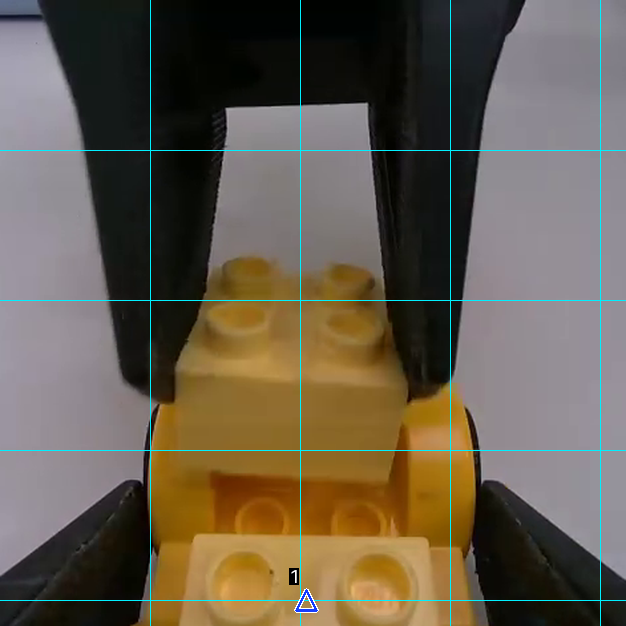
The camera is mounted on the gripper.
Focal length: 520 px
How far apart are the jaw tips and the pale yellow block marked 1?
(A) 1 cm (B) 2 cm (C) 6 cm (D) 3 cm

D

